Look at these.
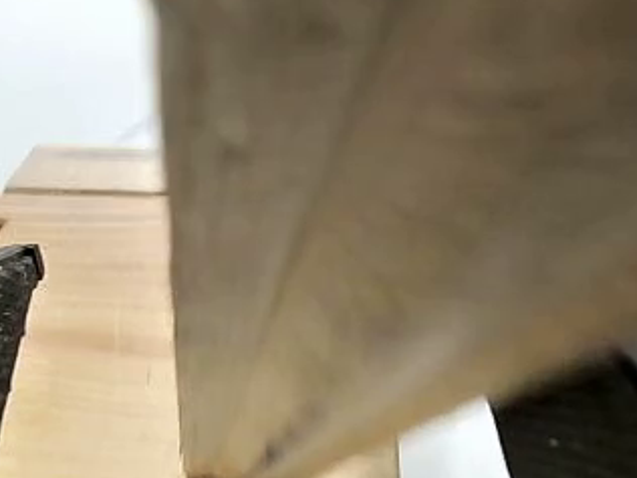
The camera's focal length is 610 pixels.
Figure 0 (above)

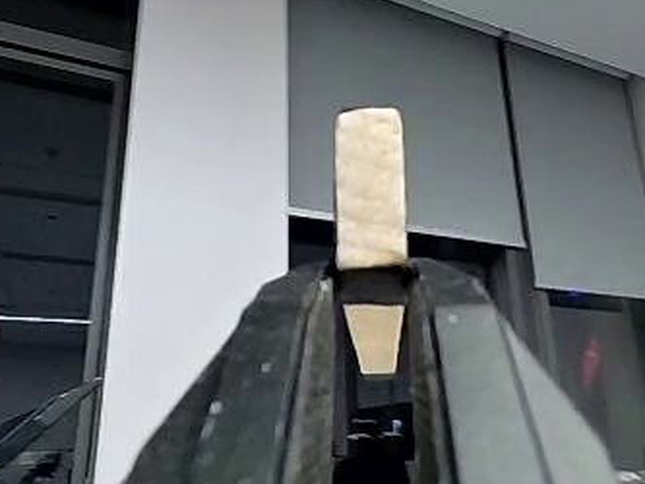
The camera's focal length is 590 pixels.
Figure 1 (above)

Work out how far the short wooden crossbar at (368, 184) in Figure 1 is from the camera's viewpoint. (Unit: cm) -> 10.4 cm
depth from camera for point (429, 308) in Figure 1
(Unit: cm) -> 7.8 cm
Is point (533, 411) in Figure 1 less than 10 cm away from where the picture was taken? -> yes
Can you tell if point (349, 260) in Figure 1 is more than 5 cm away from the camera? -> yes
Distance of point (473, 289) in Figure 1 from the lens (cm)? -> 8.3 cm
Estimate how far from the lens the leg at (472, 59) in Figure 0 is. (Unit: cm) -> 5.2 cm
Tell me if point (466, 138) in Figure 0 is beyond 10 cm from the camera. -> no
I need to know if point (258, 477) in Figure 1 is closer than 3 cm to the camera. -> no
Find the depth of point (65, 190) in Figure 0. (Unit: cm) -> 26.9 cm
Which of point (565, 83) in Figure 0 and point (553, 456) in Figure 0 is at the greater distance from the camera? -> point (553, 456) in Figure 0
